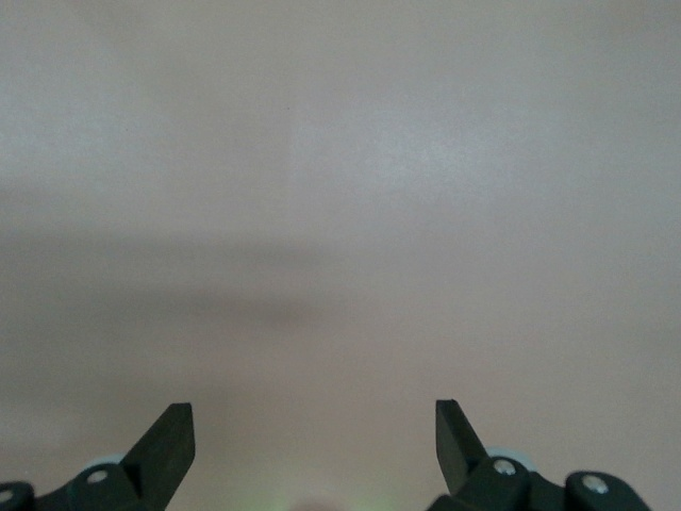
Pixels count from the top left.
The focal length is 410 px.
Operator: Tell me how far into the scene pixel (396, 95) sits, measured from the camera.
Robot: approximately 59.1 centimeters
Operator: What's the camera depth reading for pixel (590, 258)?
Robot: approximately 62.1 centimeters
Operator: Give me the range from the camera to pixel (411, 335).
Robot: approximately 64.7 centimeters
Operator: Say how much deeper pixel (629, 166) sits than pixel (599, 476).
Robot: approximately 50.1 centimeters
Operator: How far does pixel (220, 182) lie from the point of view of this shot?
Robot: approximately 61.7 centimeters
Operator: At what distance from the camera does pixel (190, 44) appear?
Robot: approximately 58.7 centimeters
